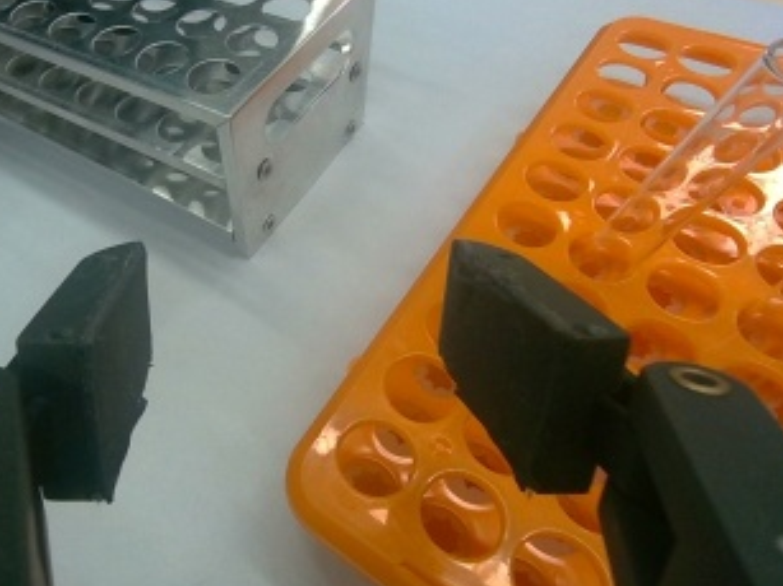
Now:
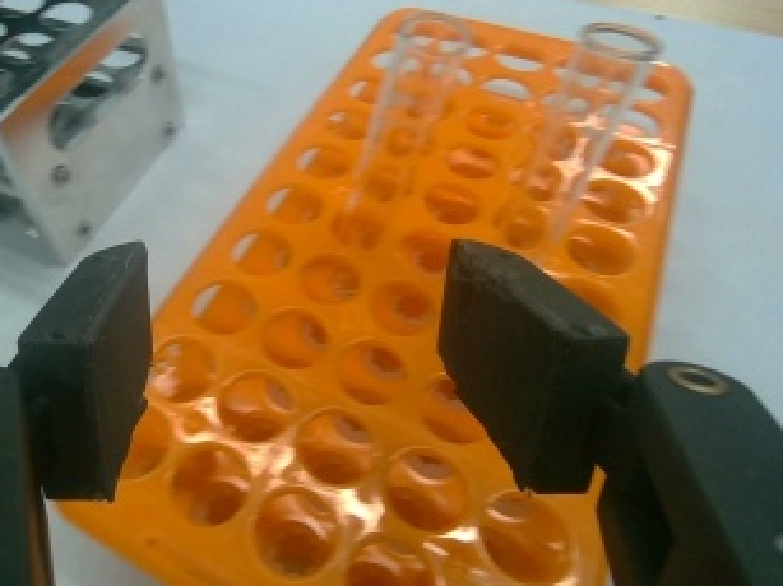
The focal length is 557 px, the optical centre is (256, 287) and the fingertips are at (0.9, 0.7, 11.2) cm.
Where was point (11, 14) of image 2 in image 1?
[228, 5]
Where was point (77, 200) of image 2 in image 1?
[271, 193]
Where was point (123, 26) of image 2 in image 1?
[340, 23]
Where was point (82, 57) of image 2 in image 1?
[304, 52]
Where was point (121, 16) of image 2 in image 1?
[340, 13]
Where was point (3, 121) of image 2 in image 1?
[234, 114]
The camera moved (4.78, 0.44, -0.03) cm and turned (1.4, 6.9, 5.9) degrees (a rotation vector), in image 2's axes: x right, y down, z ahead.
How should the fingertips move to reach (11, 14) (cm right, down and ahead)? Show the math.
Same point in image 1: (228, 5)
Lens distortion: small
Corrected for the turn = (228, 5) rotated by (-1.4, -6.9, -5.9) degrees = (132, 25)
Disparity in x = 132 - 11 = 121 px
Pixels from centre = 132 - 256 = -124 px
Depth = (focal length * move right - pixels from centre * move ahead) / disparity = (557 * 4.78 - (-124) * (-0.03)) / 121 = (2662.46 - 3.72) / 121 = 2658.74 / 121 = 22.0 cm
Right of the camera ≈ -9.8 cm
Down from the camera ≈ -10.9 cm
From the fingertips = (right, down, depth) - fingertips = (-9.8, -10.9, 22.0) - (0.9, 0.7, 11.2) = (-10.7, -11.6, 10.8) cm
Between the fingers? no
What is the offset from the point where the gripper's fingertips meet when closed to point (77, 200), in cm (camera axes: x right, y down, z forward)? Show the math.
Same point in image 1: (271, 193)
Lens distortion: small
Corrected for the turn = (271, 193) rotated by (-1.4, -6.9, -5.9) degrees = (195, 209)
Disparity in x = 195 - 77 = 118 px
Pixels from centre = 195 - 256 = -61 px
Depth = (focal length * move right - pixels from centre * move ahead) / disparity = (557 * 4.78 - (-61) * (-0.03)) / 118 = (2662.46 - 1.83) / 118 = 2660.63 / 118 = 22.5 cm
Right of the camera = (x - centre x) * depth / focal length = (77 - 256) * 22.5 / 557 = -7.2 cm
Down from the camera = (y - centre y) * depth / focal length = (200 - 287) * 22.5 / 557 = -3.5 cm
From the fingertips = (right, down, depth) - fingertips = (-7.2, -3.5, 22.5) - (0.9, 0.7, 11.2) = (-8.1, -4.2, 11.3) cm
Between the fingers? no
